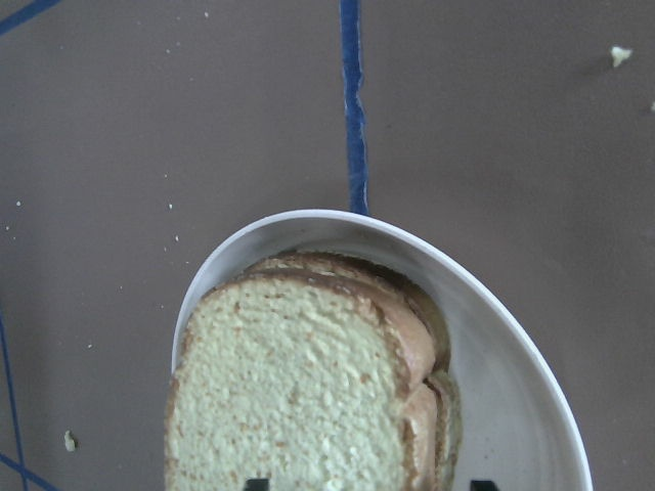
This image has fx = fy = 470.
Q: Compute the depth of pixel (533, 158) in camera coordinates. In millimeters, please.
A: About 166 mm.
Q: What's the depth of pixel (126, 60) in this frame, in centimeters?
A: About 28.9 cm.
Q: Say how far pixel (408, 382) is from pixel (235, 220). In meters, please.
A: About 0.139 m.
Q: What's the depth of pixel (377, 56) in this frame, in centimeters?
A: About 19.5 cm.
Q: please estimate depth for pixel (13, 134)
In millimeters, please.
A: About 385 mm.
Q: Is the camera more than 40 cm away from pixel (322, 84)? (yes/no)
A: No.
